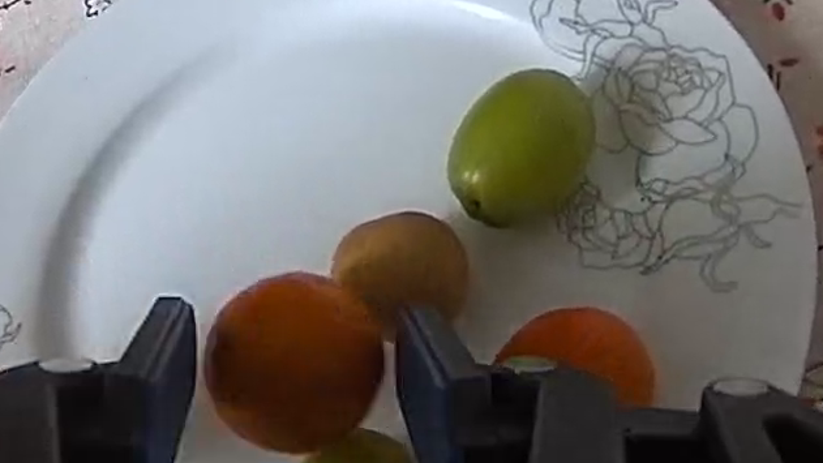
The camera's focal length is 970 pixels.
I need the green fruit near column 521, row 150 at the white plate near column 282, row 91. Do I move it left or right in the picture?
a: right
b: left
b
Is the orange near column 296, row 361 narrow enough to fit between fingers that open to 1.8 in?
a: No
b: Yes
b
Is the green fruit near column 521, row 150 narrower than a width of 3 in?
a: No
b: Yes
b
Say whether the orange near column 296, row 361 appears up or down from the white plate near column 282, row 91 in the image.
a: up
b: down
b
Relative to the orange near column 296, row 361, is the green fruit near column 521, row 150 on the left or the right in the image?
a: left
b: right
b
